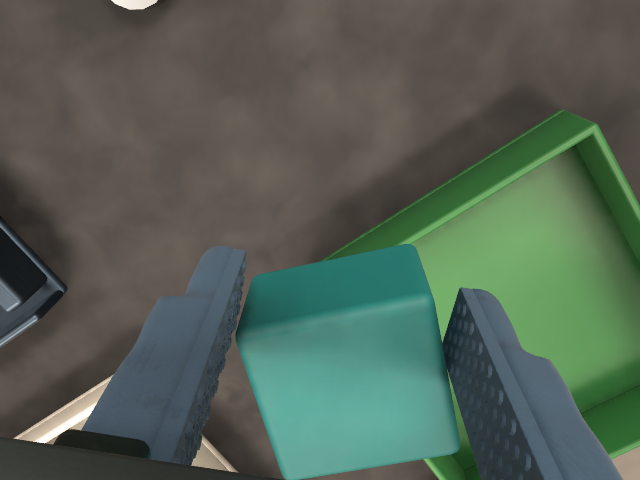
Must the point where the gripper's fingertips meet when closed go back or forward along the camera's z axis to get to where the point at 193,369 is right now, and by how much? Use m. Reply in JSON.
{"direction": "back", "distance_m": 0.053}

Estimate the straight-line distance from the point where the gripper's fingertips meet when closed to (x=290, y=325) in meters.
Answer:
0.021

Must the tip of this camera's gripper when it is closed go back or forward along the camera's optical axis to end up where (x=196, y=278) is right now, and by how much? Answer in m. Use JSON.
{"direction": "back", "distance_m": 0.024}

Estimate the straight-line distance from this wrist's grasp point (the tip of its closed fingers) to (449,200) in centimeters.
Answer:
19.0

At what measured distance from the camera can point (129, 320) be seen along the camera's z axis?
1.312 ft

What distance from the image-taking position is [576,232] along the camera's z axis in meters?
0.361

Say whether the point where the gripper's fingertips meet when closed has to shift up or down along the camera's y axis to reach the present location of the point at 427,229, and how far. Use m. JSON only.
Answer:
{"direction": "up", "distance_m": 0.022}

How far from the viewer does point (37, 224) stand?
374mm

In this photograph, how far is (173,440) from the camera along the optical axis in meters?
0.083

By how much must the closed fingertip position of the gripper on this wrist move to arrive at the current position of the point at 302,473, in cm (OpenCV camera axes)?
(-1.2, 4.7, 0.2)

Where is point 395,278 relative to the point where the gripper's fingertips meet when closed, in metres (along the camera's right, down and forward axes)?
(0.012, -0.006, -0.007)

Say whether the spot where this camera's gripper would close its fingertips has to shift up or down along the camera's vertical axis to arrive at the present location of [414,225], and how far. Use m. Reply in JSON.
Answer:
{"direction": "up", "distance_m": 0.025}

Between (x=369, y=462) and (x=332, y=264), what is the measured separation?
0.055 meters

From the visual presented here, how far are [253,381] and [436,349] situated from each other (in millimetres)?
46

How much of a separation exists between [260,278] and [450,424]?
0.215 ft

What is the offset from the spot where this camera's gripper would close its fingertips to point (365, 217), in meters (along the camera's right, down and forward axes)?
(0.022, -0.031, 0.215)

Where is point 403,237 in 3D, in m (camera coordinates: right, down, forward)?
(0.048, -0.001, 0.322)

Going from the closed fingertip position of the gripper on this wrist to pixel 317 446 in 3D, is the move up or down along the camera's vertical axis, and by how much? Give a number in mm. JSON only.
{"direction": "down", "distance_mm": 39}

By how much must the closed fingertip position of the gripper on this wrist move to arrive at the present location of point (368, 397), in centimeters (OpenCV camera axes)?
(0.5, 2.4, -0.8)

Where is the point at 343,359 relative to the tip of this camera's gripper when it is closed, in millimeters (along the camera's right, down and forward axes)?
(-1, 13, -12)
